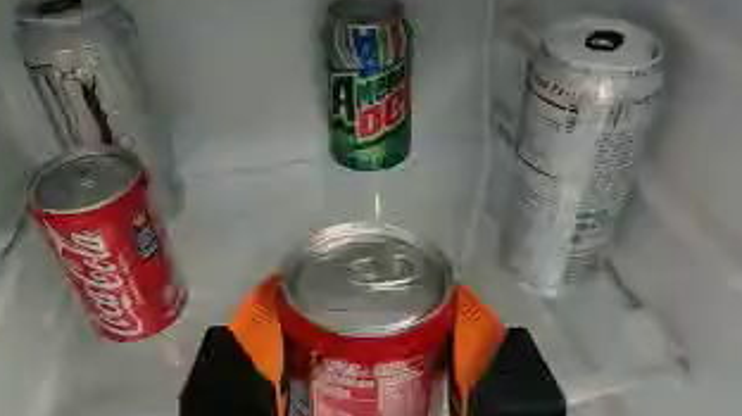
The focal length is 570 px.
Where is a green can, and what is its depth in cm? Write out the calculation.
Pixel: (369, 82)
Endpoints: (329, 80), (410, 80)
Apparent span = 410 - 329 = 81 px
True span ≈ 6.1 cm
Depth = focal length · true span / apparent span = 570 · 6.1 / 81 = 42.9 cm
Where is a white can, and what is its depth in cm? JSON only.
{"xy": [581, 158], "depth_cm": 29.2}
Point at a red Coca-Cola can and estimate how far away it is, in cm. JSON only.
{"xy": [110, 248], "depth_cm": 29.2}
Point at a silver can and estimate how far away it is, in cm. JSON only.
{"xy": [79, 72], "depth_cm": 32.8}
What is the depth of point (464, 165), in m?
0.49
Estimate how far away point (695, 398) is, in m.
0.30
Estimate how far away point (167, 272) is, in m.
0.33
